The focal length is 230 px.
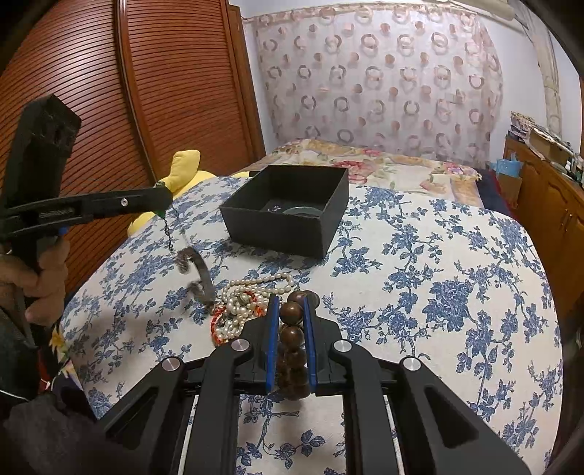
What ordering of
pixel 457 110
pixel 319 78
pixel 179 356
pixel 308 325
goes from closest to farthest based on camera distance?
pixel 308 325, pixel 179 356, pixel 457 110, pixel 319 78

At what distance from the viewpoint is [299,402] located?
0.138 metres

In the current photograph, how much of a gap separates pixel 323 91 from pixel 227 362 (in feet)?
7.331

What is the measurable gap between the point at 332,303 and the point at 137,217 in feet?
2.251

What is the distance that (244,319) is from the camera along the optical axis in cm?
18.8

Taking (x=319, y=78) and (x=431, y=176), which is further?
(x=319, y=78)

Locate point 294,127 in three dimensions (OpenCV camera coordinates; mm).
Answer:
(40, -1218, 2084)

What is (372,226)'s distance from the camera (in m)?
0.276

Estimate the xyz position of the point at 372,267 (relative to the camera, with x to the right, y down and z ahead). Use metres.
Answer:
(0.085, 0.022, 0.225)

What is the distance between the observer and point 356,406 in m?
0.050

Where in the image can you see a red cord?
(252, 292)

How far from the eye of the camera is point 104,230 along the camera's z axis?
67.7 centimetres

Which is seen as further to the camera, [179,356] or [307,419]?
[179,356]

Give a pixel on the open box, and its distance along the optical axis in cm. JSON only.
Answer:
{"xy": [277, 230], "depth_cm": 24.3}

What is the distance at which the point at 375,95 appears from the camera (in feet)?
5.064

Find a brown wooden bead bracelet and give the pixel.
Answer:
(291, 312)

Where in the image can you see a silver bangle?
[204,272]

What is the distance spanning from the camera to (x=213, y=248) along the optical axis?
0.295m

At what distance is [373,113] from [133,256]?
207.4cm

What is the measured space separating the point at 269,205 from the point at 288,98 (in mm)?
2083

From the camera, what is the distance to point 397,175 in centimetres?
101.8
